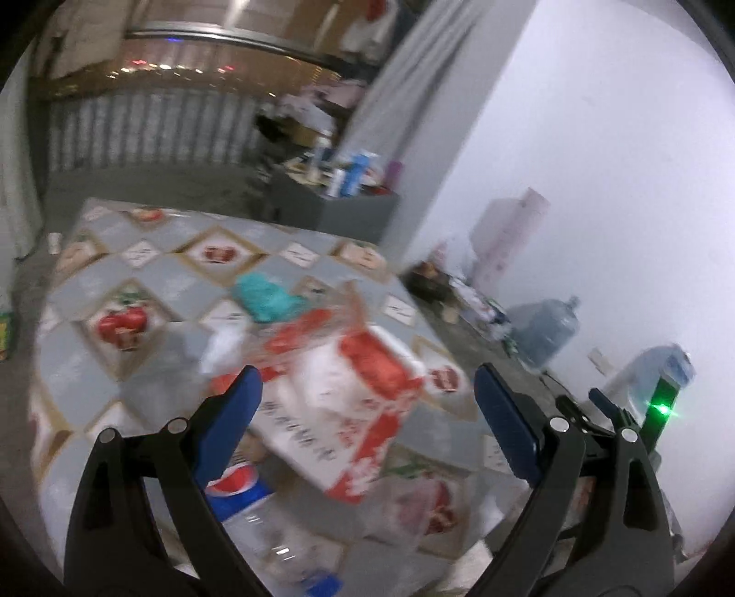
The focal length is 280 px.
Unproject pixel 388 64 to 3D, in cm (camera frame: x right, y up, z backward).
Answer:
(9.8, 116.1, -108.9)

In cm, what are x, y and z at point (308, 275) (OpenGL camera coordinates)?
(-10.5, 2.9, -47.9)

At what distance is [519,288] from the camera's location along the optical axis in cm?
159.8

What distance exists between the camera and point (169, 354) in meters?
0.263

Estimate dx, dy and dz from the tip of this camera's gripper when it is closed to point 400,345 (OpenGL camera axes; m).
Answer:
(0.034, -0.023, -0.169)

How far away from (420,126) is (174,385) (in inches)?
61.41

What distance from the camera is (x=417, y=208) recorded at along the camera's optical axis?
1.434m

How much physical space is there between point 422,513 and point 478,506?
0.273 feet

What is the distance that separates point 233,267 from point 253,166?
210.6 centimetres

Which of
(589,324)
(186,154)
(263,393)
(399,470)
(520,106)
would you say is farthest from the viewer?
(186,154)

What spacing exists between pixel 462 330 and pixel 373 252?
38.44 inches

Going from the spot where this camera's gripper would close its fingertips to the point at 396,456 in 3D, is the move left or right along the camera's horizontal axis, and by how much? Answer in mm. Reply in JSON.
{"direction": "right", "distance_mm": 32}

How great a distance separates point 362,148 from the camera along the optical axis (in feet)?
4.474

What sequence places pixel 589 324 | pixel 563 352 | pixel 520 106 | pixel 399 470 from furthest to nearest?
pixel 563 352, pixel 589 324, pixel 520 106, pixel 399 470

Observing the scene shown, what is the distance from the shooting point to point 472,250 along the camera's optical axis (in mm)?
1660

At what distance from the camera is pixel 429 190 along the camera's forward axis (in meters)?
1.369

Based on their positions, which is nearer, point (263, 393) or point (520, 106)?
point (263, 393)

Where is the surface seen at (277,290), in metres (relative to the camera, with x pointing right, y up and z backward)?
(-0.117, 0.002, -0.347)

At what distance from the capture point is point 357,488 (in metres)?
0.207

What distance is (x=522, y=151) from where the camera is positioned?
1.438m

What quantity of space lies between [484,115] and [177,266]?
1.386 metres

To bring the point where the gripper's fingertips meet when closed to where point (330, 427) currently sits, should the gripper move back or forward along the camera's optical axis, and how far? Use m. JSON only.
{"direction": "forward", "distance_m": 0.122}

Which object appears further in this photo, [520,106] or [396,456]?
[520,106]

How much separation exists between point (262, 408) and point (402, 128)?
1564mm

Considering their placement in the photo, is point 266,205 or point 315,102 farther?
point 315,102

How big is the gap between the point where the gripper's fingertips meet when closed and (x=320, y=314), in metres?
0.158

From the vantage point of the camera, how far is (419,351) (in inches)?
17.54
